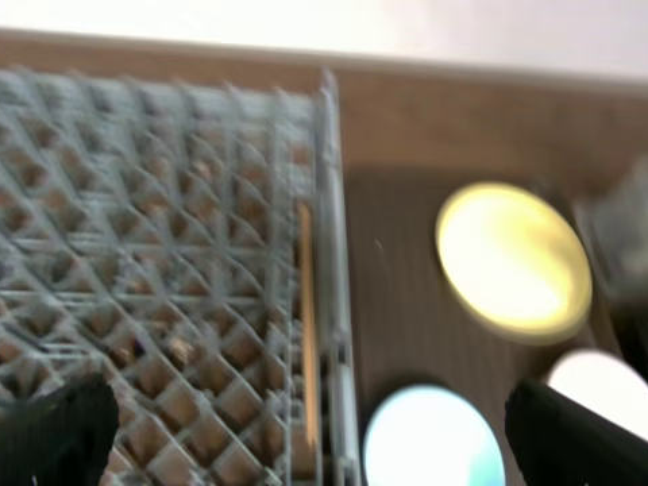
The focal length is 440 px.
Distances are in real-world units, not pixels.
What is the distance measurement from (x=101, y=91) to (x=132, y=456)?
1.332ft

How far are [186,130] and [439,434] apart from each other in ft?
1.40

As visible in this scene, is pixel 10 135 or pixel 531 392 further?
pixel 10 135

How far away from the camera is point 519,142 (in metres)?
0.63

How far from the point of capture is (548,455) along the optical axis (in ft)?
0.27

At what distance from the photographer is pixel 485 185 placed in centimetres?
57.1

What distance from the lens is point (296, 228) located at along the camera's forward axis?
487 millimetres

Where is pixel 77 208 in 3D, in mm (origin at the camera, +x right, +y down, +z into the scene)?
(-260, -36, 452)

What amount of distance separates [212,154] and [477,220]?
0.33 metres

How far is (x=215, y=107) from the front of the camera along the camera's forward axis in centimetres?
54.1

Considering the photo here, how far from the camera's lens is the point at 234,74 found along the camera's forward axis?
1.965 feet

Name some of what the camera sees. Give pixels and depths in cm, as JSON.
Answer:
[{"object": "big grey plastic dish rack", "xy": [80, 231], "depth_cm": 44.2}, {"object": "thin wooden chopsticks", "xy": [305, 311], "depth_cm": 43.5}, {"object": "light blue bowl", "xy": [432, 439], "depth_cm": 40.7}]

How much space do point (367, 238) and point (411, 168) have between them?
4.93 inches

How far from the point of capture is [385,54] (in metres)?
0.66

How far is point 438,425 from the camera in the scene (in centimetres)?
40.5

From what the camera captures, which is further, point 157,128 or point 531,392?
point 157,128

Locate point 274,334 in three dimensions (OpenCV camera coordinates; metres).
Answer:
(-0.049, 0.089, 0.430)
